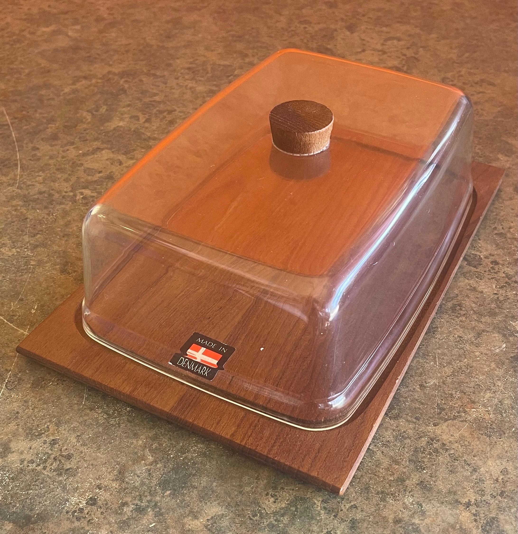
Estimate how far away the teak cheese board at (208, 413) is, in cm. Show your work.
Edge pixels: (483, 162), (320, 487)
Real size ~ 17.0 cm
Size in the image = sqrt((483 - 320)**2 + (487 - 162)**2) = 364 px
Focal length ~ 680 px
Distance from the camera = focal length * real size / size in the image = 680 * 17.0 / 364 = 31.8 cm
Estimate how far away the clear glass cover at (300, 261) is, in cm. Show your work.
Edge pixels: (351, 61), (199, 389)
Real size ~ 17.6 cm
Size in the image = sqrt((351 - 199)**2 + (389 - 61)**2) = 362 px
Distance from the camera = focal length * real size / size in the image = 680 * 17.6 / 362 = 33.1 cm
